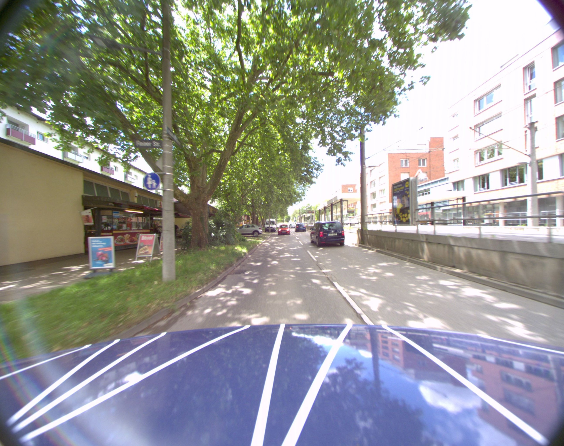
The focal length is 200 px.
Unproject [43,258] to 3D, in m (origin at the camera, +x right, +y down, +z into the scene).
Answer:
(-9.20, 1.26, 7.60)

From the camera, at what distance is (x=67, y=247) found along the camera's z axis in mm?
8609

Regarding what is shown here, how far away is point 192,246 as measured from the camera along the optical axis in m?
9.95

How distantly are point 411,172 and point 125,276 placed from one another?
154 feet

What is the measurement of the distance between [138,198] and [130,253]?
5.45 meters

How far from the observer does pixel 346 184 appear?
242 ft

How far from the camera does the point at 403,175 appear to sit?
3986 centimetres

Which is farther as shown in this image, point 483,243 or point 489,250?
point 483,243

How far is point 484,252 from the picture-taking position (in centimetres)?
467

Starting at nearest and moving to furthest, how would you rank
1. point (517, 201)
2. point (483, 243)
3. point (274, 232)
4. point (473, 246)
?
1. point (473, 246)
2. point (483, 243)
3. point (517, 201)
4. point (274, 232)

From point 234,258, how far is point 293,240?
1224 centimetres

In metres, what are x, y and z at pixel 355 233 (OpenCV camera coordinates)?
(4.85, 0.53, 13.38)

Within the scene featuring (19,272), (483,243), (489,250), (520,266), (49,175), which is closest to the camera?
(520,266)

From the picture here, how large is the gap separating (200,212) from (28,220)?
19.0 feet

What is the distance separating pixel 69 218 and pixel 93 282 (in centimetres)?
605

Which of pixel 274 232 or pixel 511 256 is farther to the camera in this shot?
pixel 274 232

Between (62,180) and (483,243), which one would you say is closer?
(483,243)

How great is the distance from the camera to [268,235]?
27.5 metres

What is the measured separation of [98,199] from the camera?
9.34m

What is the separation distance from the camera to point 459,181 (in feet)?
78.5

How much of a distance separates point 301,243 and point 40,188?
14669 mm

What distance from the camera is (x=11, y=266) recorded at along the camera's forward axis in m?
6.60

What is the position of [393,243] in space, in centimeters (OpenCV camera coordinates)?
(482, 78, 861)
